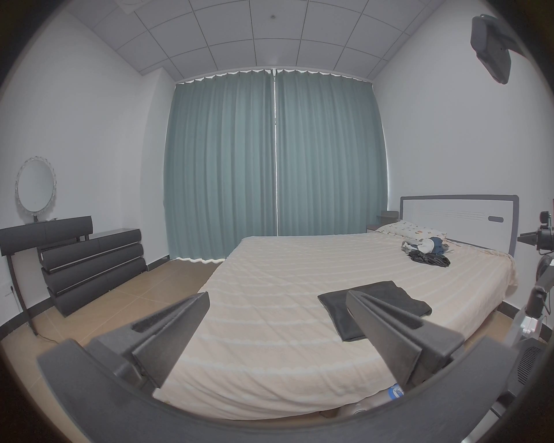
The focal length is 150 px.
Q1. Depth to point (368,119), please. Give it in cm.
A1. 180.1

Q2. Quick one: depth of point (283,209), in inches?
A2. 76.3

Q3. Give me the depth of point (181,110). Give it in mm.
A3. 1727

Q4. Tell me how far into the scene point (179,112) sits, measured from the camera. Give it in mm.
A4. 1729

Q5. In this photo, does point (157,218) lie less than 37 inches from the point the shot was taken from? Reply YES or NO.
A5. NO

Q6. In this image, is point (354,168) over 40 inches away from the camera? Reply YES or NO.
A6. YES

